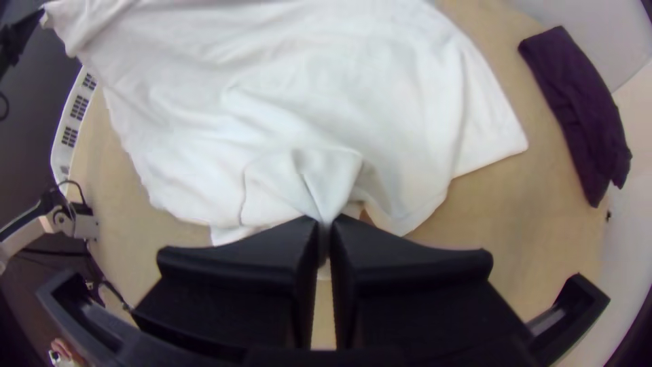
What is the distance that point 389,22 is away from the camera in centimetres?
28.0

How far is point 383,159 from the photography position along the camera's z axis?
0.23 metres

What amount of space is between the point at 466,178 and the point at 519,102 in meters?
0.14

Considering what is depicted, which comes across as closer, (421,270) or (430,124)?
(421,270)

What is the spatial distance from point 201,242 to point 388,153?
0.799ft

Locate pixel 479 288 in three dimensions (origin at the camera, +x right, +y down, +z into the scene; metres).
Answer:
(0.032, 0.028, 0.035)

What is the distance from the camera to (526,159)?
20.7cm

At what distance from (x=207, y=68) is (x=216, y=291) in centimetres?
33.5

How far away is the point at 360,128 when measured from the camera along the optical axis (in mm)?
245

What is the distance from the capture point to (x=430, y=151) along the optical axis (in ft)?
0.75

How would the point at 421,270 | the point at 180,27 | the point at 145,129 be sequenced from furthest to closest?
the point at 180,27 > the point at 145,129 > the point at 421,270

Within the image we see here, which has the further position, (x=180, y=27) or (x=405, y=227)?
(x=180, y=27)

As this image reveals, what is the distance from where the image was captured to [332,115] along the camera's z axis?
0.832 feet

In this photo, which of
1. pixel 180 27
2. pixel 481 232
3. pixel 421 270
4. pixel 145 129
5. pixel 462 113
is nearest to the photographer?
pixel 421 270

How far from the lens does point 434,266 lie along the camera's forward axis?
3.7 centimetres

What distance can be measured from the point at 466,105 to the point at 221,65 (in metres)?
0.33

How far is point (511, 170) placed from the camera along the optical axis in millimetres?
208

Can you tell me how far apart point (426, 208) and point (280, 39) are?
280 mm

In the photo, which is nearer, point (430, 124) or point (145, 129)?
point (430, 124)

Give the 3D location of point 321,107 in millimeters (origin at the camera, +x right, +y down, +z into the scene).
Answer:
(-5, -55, 258)

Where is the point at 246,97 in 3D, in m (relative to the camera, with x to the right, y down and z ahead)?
(-0.099, -0.072, 0.269)

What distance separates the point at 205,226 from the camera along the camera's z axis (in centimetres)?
24.4

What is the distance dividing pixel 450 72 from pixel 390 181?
161 mm
